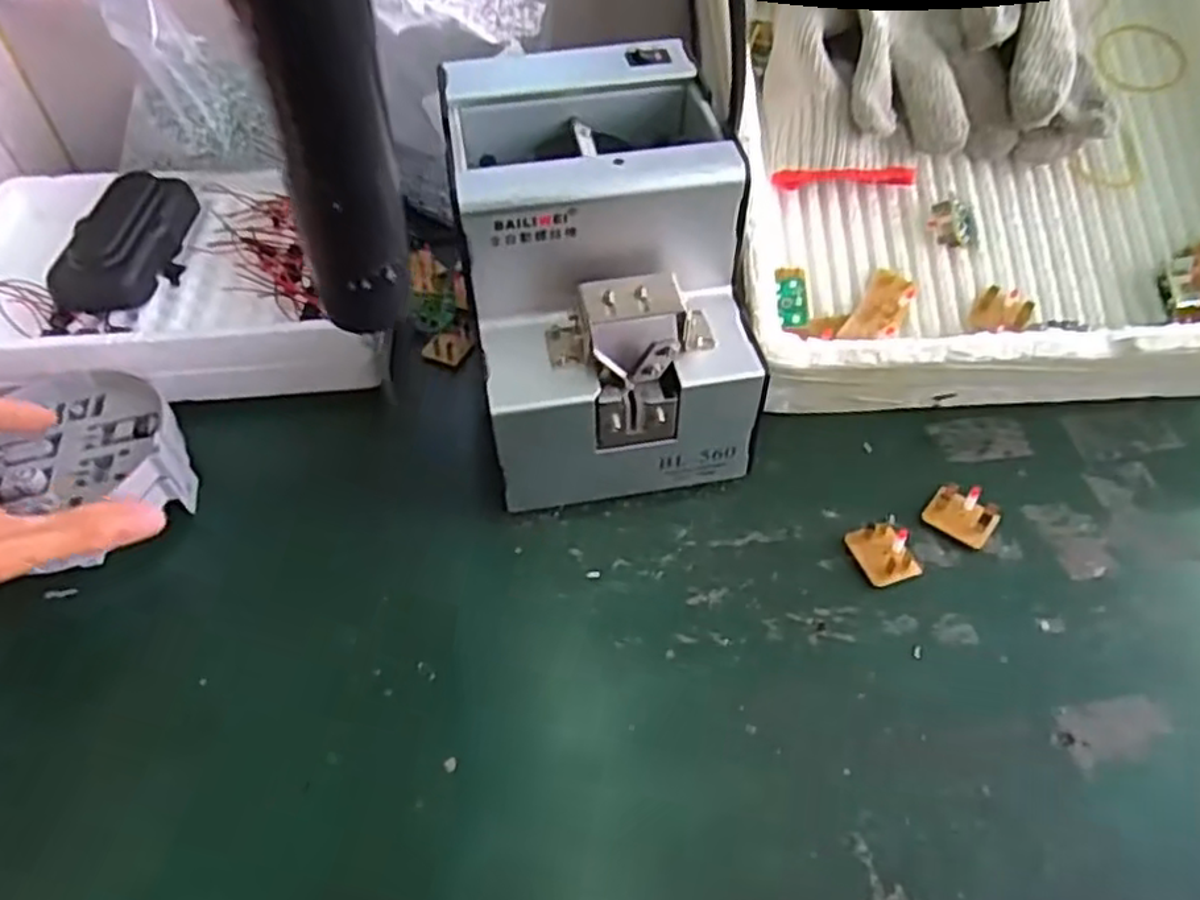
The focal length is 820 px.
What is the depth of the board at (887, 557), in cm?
38.3
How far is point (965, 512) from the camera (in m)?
0.389
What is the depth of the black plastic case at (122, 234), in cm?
46.2
